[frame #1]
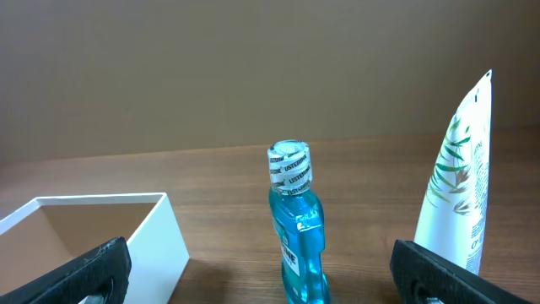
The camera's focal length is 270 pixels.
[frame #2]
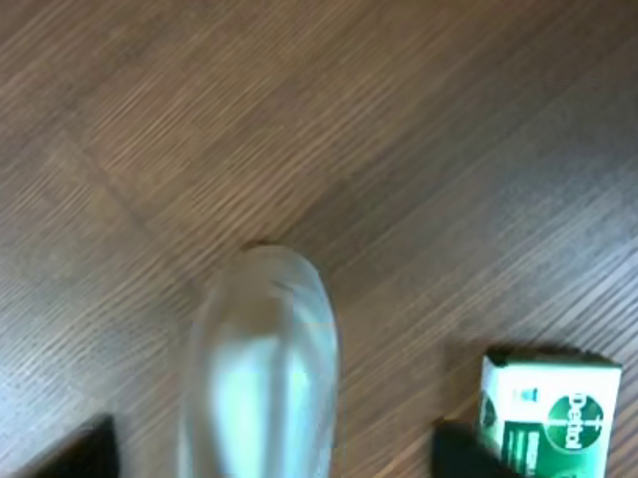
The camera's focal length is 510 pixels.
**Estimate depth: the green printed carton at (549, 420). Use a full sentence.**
The z-distance from the camera to the green printed carton at (549, 420) is 0.228 meters.

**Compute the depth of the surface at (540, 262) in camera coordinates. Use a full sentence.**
From where the picture was taken, the surface at (540, 262) is about 0.249 meters away.

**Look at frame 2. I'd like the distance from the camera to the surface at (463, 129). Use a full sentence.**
The scene depth at the surface at (463, 129) is 0.239 meters.

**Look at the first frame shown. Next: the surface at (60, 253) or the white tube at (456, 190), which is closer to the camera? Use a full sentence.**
Of the surface at (60, 253) and the white tube at (456, 190), nearest the camera position is the white tube at (456, 190).

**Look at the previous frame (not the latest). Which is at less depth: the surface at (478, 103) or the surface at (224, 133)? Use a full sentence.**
Looking at the surface at (478, 103) and the surface at (224, 133), the camera sits closer to the surface at (478, 103).

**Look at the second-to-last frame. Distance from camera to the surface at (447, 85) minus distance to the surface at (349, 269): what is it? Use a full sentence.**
Behind the surface at (349, 269), at a greater camera distance, sits the surface at (447, 85), by 0.225 meters.

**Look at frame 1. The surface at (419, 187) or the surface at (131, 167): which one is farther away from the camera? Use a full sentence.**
Measured from the camera, the farther of the surface at (419, 187) and the surface at (131, 167) is the surface at (131, 167).

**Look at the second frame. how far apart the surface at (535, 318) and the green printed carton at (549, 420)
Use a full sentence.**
The distance of the surface at (535, 318) from the green printed carton at (549, 420) is about 0.048 meters.

